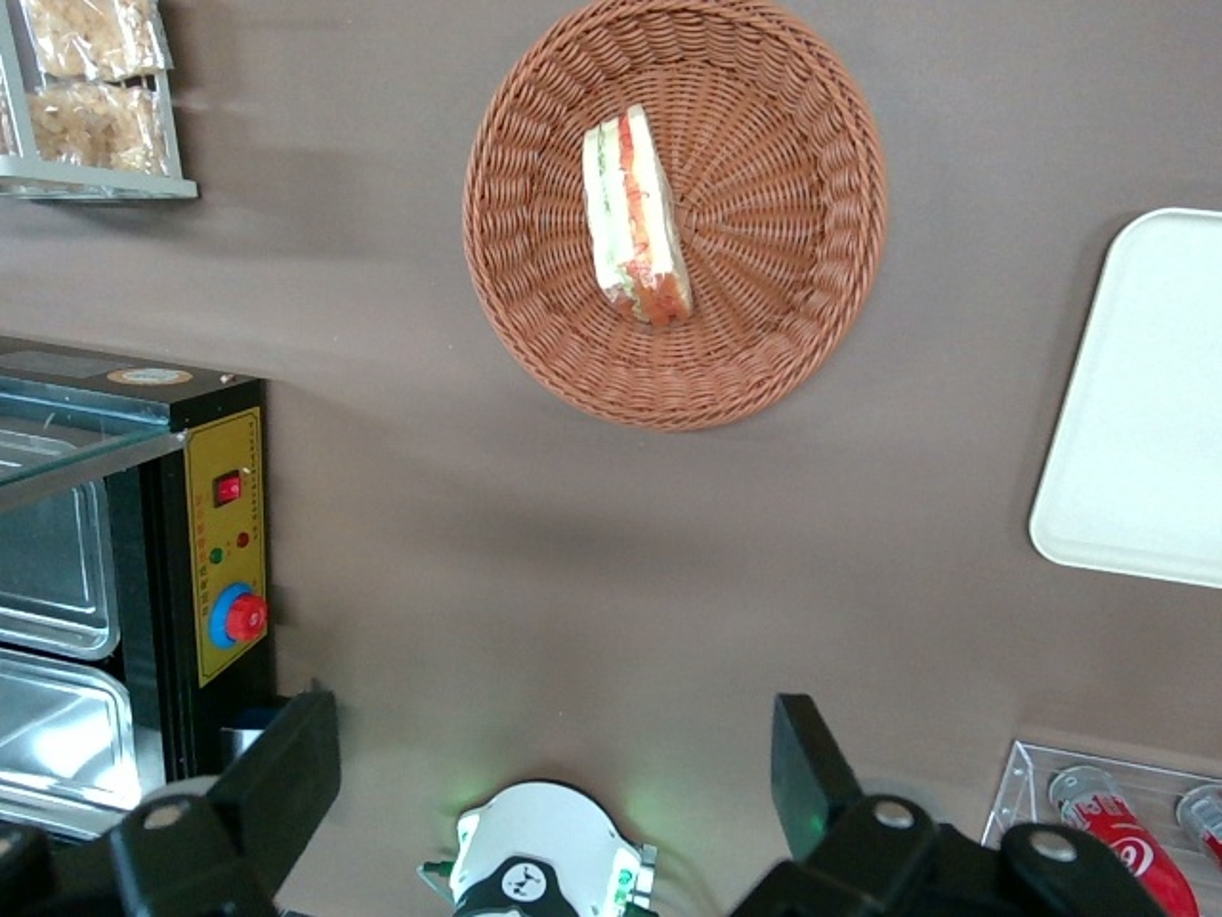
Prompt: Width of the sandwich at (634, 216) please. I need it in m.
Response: Around 0.06m, I'd say.

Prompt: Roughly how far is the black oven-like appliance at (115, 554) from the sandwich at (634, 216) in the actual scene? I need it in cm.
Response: Around 48cm.

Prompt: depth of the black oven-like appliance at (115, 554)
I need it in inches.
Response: 23in or so.

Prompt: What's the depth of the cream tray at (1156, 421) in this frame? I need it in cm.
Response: Somewhere near 54cm.

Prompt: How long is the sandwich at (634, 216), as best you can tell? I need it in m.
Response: Somewhere around 0.14m.

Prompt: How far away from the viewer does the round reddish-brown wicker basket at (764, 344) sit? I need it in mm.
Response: I'd estimate 555mm.

